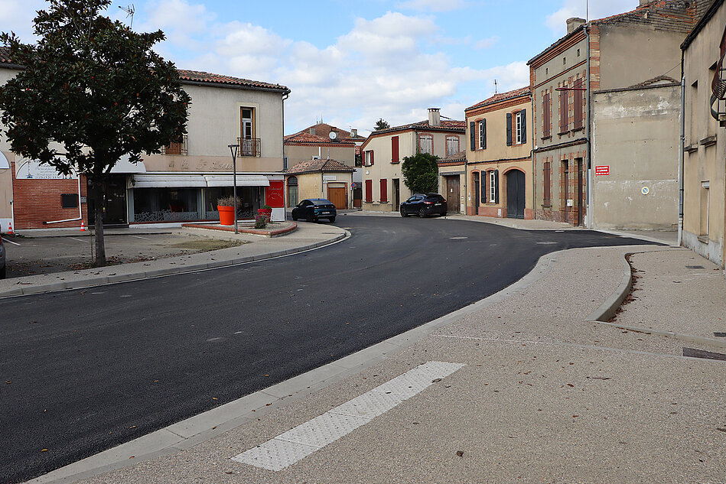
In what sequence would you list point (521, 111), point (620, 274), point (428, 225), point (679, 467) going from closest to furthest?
point (679, 467) < point (620, 274) < point (428, 225) < point (521, 111)

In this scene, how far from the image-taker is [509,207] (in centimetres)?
3428

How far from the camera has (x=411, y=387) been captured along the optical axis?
4.89 metres

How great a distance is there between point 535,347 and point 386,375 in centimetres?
172

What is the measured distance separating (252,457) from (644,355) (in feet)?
12.6

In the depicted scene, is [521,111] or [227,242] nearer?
[227,242]

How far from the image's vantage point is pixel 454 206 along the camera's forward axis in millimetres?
41751

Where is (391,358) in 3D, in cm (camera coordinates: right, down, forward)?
(27, 112, 578)

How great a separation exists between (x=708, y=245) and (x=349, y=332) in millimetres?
9532

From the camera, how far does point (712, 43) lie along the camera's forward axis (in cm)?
1200

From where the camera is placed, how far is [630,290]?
9.54 metres

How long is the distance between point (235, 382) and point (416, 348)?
74.6 inches

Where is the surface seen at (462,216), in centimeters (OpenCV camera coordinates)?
(629, -164, 3775)

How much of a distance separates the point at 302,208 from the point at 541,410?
31090 mm

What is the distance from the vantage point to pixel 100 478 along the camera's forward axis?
3410mm

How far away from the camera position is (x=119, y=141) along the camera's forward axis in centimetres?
1379

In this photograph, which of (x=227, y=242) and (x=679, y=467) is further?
(x=227, y=242)

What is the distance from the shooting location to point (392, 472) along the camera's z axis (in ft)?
11.2

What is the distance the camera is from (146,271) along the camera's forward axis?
41.1 ft

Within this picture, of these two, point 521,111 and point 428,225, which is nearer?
point 428,225

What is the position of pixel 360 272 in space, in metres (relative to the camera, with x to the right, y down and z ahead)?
(-0.05, 0.64, 12.42)

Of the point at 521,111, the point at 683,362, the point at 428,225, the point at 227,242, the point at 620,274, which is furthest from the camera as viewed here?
the point at 521,111

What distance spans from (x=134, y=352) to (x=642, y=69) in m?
24.6
